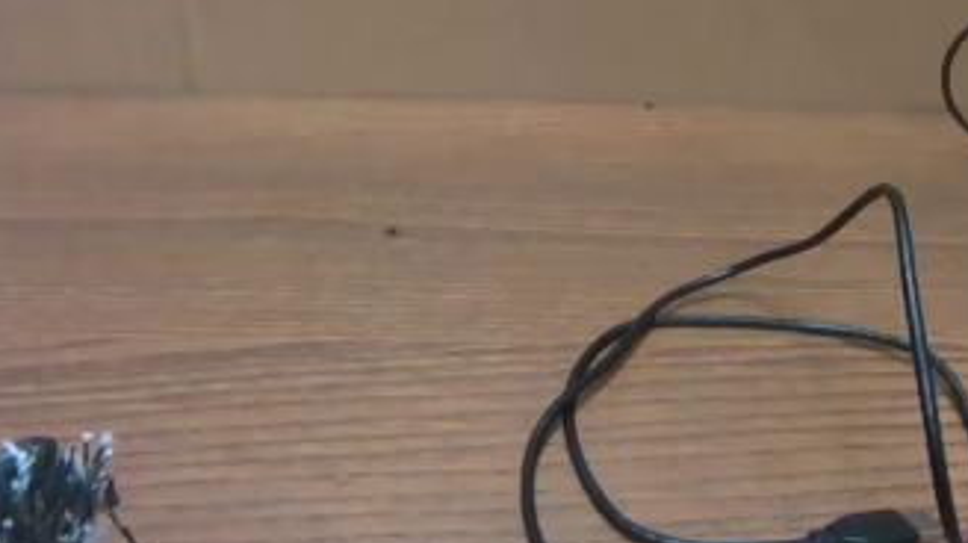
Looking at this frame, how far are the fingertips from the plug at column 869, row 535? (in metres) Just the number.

0.254

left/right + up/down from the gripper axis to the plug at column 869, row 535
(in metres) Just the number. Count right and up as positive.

(0.094, -0.174)

